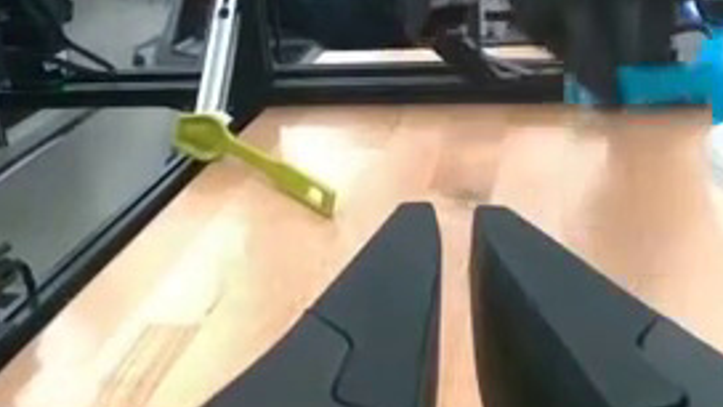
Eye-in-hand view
Query: Estimate depth: the yellow-green brush @ (253,163). (Unit: centimeters)
Result: ~70.1 cm
Query: From this vantage point, how far off is the point at (644,376) (centimeters)?
Result: ~6.6 cm
Query: what is distance of the point at (663,288) to the camera
(Unit: centimeters)
Result: ~47.4 cm
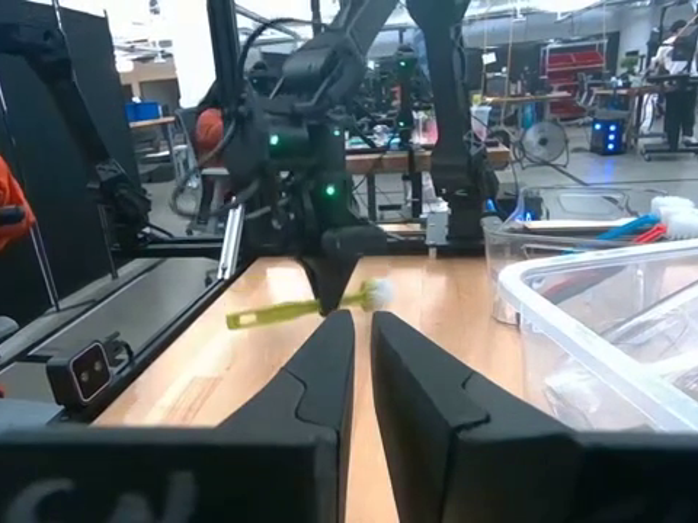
Query: Estimate depth: the point at (55,369). (Unit: centimeters)
Result: ~40.5 cm
Query: From this vantage point, how far off is the point at (23,438) (centimeters)?
Result: ~3.4 cm
Query: what is distance of the yellow-green dish brush @ (290,311) to the camera
(Unit: centimeters)
Result: ~59.4 cm
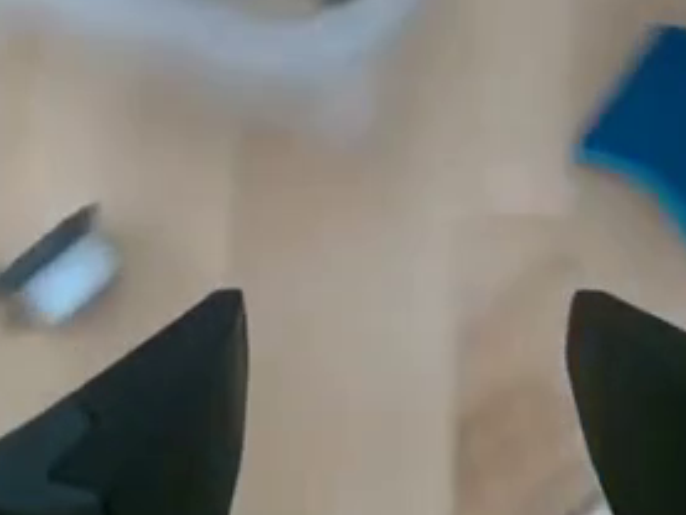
Query: Estimate depth: the point at (397,132). (Unit: centimeters)
Result: ~33.9 cm
Query: From this vantage point, how far off is the point at (347,50) (centimeters)?
Result: ~34.7 cm
Query: what is distance of the point at (674,105) to the camera
(Unit: centimeters)
Result: ~32.4 cm
